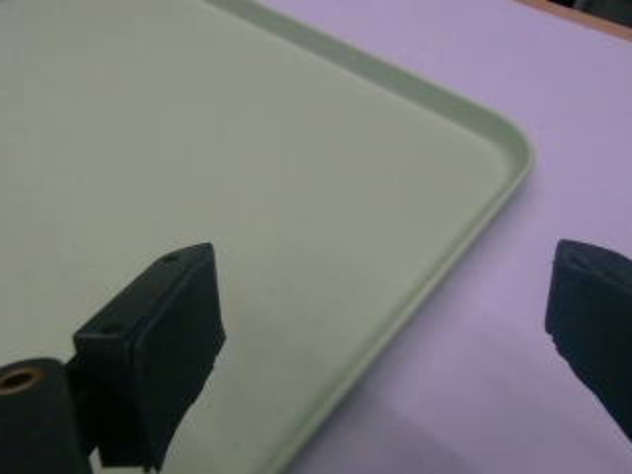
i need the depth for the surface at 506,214 18.5 cm
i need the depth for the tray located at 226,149 20.1 cm
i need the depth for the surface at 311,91 23.7 cm
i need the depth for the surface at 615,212 19.1 cm
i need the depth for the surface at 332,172 19.4 cm
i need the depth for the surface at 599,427 12.6 cm
